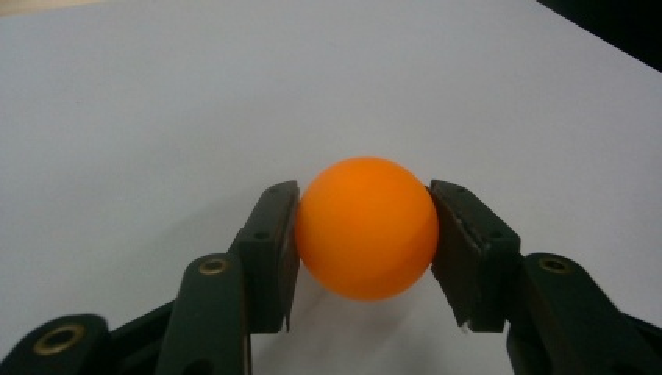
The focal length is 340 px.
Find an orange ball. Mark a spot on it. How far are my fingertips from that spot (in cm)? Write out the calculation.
Where the fingertips would meet: pixel (360, 210), depth ~ 11.4 cm
Orange ball: pixel (366, 225), depth ~ 6.9 cm
Forward = object depth - fingertip depth = 6.9 - 11.4 = -4.5 cm
Right of the fingertips ~ -0.2 cm
Down from the fingertips ~ 0.0 cm
Total distance = sqrt(forward**2 + right**2 + down**2) = sqrt((-4.5)**2 + (-0.2)**2 + 0.0**2) = 4.5 cm
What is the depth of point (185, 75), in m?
0.172
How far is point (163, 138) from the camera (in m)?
0.148
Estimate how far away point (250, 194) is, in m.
0.142
